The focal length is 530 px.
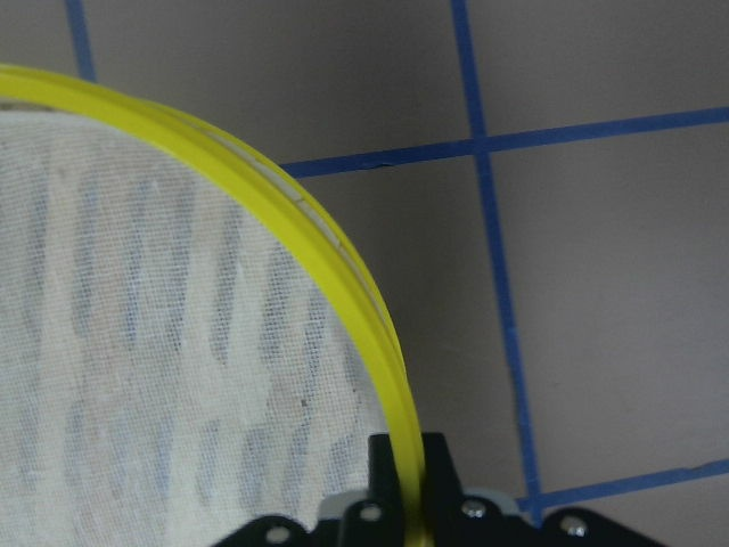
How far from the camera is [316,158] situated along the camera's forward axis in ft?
1.092

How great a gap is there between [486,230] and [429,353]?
88mm

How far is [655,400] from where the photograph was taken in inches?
13.58

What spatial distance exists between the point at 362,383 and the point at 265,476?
68 mm

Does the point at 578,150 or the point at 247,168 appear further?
the point at 578,150

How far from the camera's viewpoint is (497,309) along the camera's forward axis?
34.2 cm

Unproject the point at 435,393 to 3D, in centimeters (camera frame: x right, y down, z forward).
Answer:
(4.2, 8.0, 34.2)

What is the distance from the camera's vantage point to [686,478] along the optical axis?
0.349m

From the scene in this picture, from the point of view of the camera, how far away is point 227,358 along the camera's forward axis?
21.3cm

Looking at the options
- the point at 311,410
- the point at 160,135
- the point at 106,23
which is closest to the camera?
the point at 160,135

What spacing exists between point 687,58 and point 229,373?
0.351 m

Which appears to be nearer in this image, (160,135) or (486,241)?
(160,135)

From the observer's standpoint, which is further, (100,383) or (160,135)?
(100,383)

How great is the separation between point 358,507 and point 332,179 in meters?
0.246

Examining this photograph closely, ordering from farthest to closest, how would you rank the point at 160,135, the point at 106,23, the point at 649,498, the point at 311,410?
the point at 649,498
the point at 106,23
the point at 311,410
the point at 160,135

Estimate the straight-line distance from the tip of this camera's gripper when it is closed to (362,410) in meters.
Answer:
0.031

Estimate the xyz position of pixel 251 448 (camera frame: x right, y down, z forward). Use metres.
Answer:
(-0.048, 0.072, 0.212)

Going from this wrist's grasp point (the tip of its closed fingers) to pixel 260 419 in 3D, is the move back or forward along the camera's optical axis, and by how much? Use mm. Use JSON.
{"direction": "forward", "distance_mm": 50}

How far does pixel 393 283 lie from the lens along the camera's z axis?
13.35 inches

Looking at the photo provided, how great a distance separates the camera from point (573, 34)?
1.121 ft

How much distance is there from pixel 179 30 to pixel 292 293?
0.728 feet

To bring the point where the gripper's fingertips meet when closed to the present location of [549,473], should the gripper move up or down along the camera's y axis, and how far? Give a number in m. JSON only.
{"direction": "down", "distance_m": 0.074}

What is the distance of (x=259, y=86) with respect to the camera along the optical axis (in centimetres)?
32.8

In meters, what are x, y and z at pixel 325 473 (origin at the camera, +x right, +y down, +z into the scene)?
(-0.018, 0.079, 0.203)

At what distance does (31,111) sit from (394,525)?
0.202 meters

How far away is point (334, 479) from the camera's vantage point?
0.202 meters

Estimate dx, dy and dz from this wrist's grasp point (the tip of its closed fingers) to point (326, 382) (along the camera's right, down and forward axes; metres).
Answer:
(-0.027, -0.019, 0.032)
